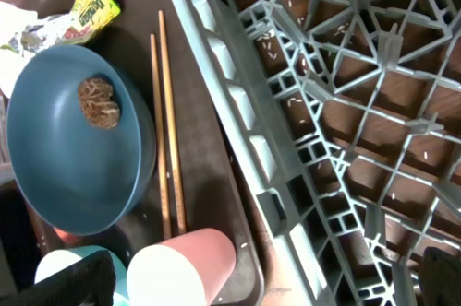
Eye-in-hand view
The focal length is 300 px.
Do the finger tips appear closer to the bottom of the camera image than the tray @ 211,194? Yes.
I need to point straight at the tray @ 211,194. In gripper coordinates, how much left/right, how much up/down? It's 6 centimeters left and 9 centimeters down in the gripper's frame.
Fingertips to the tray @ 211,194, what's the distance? It measures 23 centimeters.
